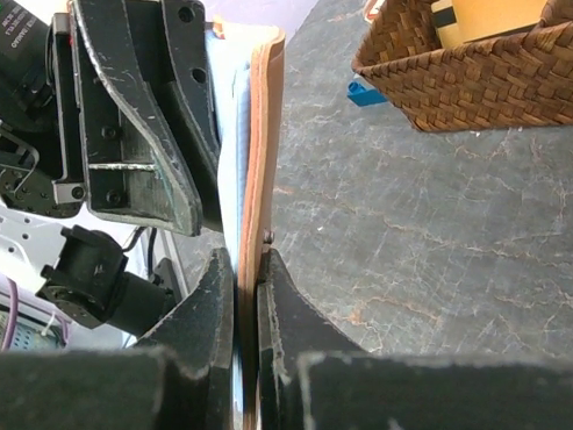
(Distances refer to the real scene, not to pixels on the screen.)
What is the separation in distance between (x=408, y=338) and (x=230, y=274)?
0.728 ft

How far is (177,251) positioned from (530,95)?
0.481m

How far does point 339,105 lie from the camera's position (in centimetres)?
52.5

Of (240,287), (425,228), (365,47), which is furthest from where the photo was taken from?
(365,47)

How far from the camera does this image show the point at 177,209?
0.603 feet

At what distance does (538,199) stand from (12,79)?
0.307 meters

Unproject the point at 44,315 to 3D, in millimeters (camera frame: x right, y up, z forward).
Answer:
(-424, -176, 855)

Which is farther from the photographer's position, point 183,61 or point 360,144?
point 360,144

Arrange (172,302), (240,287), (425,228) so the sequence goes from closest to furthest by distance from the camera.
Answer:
(240,287) → (425,228) → (172,302)

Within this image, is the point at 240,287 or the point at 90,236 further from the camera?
the point at 90,236

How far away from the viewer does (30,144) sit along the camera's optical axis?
316 millimetres

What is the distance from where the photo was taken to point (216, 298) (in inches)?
4.02

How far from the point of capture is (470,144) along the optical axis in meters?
0.356

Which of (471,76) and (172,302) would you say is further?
(172,302)

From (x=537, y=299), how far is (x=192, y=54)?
210 mm

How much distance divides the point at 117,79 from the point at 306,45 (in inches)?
20.43

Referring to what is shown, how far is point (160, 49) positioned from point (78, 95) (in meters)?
0.044

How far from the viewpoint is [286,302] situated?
0.332 feet

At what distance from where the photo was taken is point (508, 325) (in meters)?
0.269

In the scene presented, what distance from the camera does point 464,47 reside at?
0.929 feet

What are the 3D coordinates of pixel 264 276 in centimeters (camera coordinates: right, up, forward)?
(-0.5, -1.4, 11.8)

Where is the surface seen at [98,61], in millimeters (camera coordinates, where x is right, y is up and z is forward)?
(-78, 64, 202)

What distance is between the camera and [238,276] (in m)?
0.114
